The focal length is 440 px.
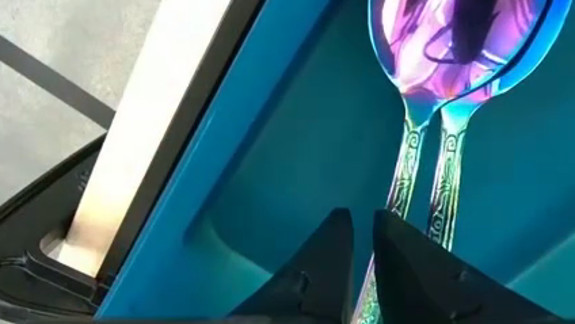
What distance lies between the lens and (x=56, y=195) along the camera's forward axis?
20.8 cm

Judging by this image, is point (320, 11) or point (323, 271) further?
point (320, 11)

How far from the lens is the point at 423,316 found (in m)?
0.07

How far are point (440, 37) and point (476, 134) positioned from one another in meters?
0.05

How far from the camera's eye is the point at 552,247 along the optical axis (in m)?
0.15

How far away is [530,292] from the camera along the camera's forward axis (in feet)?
0.52

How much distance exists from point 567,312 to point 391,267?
12.0cm

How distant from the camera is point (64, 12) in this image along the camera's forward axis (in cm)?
107.5

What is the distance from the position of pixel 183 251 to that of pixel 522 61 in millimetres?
133

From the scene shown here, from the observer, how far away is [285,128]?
0.15 m

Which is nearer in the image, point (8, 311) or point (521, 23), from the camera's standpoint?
point (521, 23)

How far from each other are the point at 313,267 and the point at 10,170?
1.59m

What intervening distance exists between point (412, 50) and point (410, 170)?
0.03 metres

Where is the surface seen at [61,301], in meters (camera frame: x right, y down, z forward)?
(-0.085, 0.053, 0.175)

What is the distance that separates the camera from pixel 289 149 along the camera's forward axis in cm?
15.0

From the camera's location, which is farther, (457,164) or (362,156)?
(362,156)

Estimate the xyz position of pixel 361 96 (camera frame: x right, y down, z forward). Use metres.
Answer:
(0.023, -0.020, 0.134)

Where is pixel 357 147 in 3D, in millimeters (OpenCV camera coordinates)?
(23, -5, 143)

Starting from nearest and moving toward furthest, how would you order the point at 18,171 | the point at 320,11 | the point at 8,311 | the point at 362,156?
the point at 320,11 < the point at 362,156 < the point at 8,311 < the point at 18,171

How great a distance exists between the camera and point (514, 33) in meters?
0.09

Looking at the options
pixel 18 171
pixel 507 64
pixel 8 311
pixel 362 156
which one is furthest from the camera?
pixel 18 171

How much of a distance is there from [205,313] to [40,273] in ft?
0.21

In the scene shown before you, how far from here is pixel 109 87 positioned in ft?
3.74
